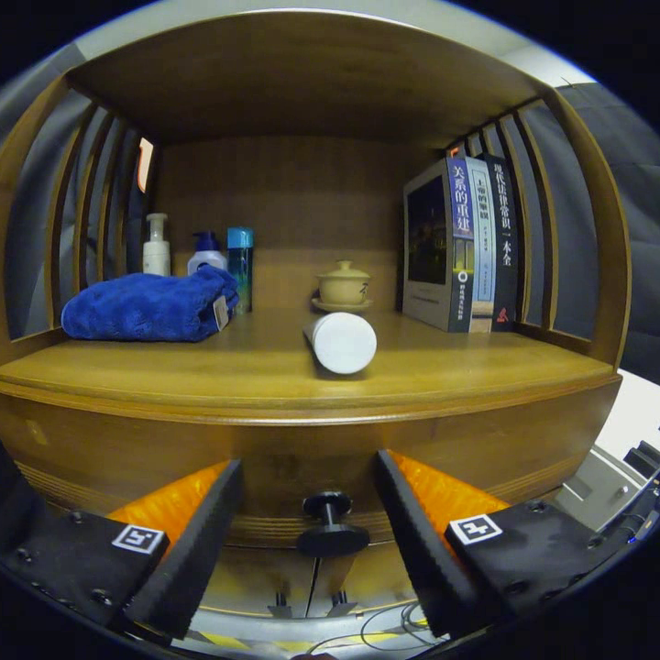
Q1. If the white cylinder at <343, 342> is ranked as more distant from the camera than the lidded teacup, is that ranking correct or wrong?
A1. wrong

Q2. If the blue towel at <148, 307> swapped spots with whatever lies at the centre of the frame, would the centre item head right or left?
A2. left

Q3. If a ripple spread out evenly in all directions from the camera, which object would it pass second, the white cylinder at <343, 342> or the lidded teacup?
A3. the lidded teacup

